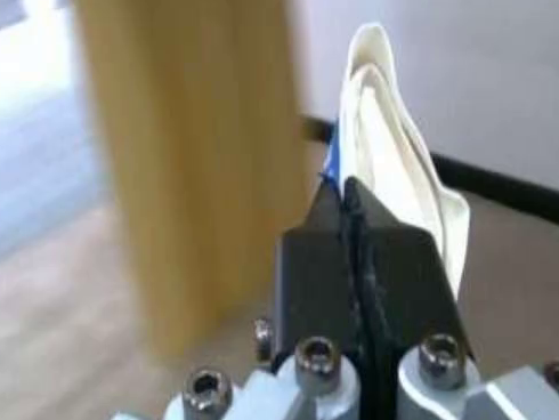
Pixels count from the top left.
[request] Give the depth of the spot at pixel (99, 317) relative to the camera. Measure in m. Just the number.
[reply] 1.061
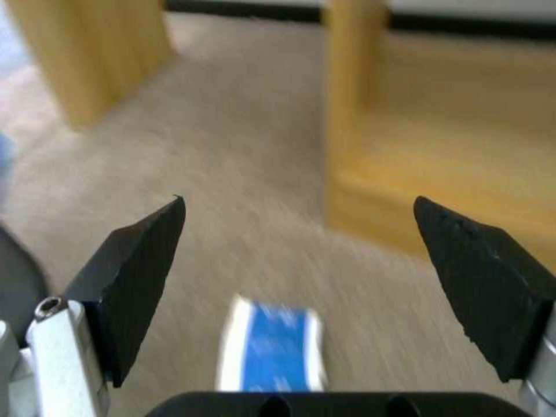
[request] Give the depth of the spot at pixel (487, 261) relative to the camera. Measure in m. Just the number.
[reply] 0.084
